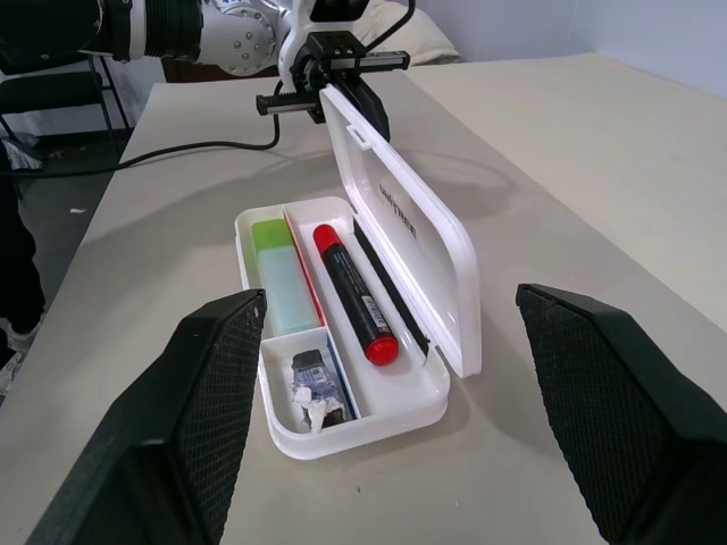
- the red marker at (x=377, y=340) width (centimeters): 1.7
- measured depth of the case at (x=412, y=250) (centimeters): 24.8
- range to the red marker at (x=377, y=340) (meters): 0.230
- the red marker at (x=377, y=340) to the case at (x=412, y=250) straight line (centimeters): 5.4
